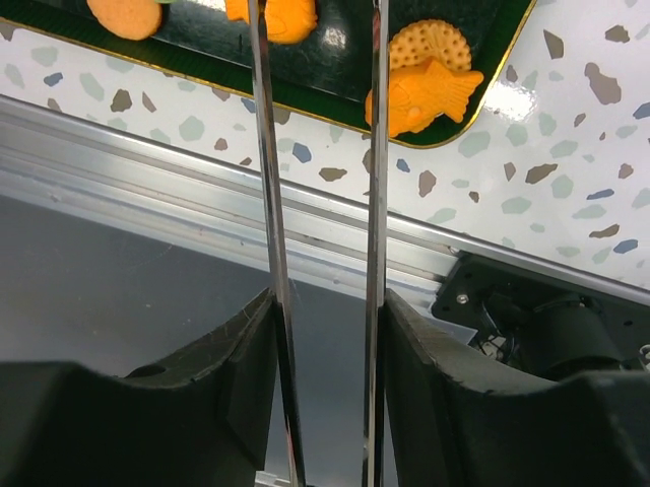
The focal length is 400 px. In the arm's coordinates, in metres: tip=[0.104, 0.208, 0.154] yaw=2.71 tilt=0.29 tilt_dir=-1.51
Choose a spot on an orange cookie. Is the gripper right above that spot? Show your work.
Orange cookie: at (132, 19)
Going straight down, the gripper lands at: (362, 148)
Gap right in the image ≈ -0.132 m
Gap up in the image ≈ 0.078 m
Image right, in the arm's axes = (cos(yaw), sin(yaw)) = (cos(2.71), sin(2.71)) = (-0.908, 0.418)
Image up, in the arm's axes = (-sin(yaw), cos(yaw)) = (-0.418, -0.908)
Move = gap right × image right + gap up × image up = -0.132 × (-0.908, 0.418) + 0.078 × (-0.418, -0.908) = (0.087, -0.126) m
Target = tip + move = (0.104, 0.208) + (0.087, -0.126) = (0.191, 0.082) m
Length of the move = √(0.087² + (-0.126)²) = 0.153 m
Lined up (within 0.02 m)? 0.153 ≥ 0.02, so no
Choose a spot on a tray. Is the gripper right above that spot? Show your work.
Tray: at (321, 73)
Going straight down, the gripper lands at: (362, 148)
Gap right in the image ≈ -0.026 m
Gap up in the image ≈ 0.049 m
Image right, in the arm's axes = (cos(yaw), sin(yaw)) = (cos(2.71), sin(2.71)) = (-0.908, 0.418)
Image up, in the arm's axes = (-sin(yaw), cos(yaw)) = (-0.418, -0.908)
Move = gap right × image right + gap up × image up = -0.026 × (-0.908, 0.418) + 0.049 × (-0.418, -0.908) = (0.003, -0.055) m
Target = tip + move = (0.104, 0.208) + (0.003, -0.055) = (0.107, 0.153) m
Length of the move = √(0.003² + (-0.055)²) = 0.055 m
Lined up (within 0.02 m)? 0.055 ≥ 0.02, so no
